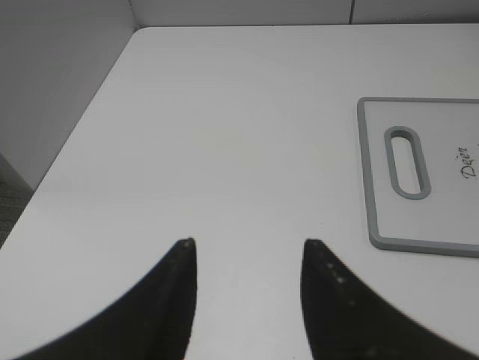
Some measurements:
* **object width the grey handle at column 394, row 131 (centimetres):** 4.1
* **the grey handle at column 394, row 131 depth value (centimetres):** 46.0
